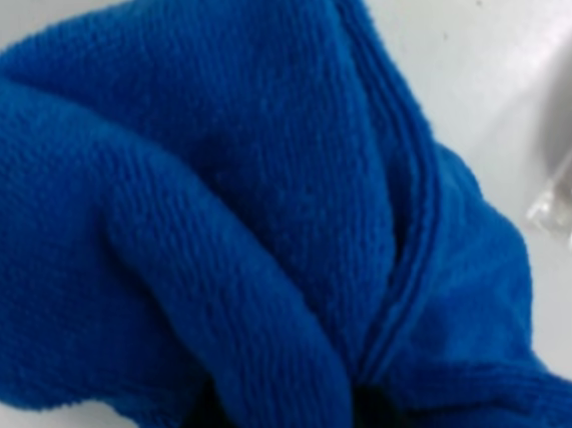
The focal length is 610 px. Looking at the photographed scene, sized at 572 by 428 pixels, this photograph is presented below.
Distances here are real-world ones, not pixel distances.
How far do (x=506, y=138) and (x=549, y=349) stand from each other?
0.242 ft

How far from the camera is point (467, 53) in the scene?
0.163 meters

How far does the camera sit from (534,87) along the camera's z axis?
0.169m

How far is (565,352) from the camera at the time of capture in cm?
20.1

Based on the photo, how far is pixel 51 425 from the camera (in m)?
0.185

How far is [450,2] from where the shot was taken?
0.521ft

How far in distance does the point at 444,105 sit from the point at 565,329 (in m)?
0.087

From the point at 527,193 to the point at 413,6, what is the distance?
0.064 meters

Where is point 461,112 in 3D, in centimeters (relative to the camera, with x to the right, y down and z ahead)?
(4.8, -2.8, 16.8)

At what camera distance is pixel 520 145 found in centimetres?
17.4

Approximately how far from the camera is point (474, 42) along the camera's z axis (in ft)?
0.534

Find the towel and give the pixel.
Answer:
(261, 232)

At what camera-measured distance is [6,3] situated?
145 mm

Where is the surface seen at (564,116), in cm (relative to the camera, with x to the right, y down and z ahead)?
(7.8, -2.7, 17.3)
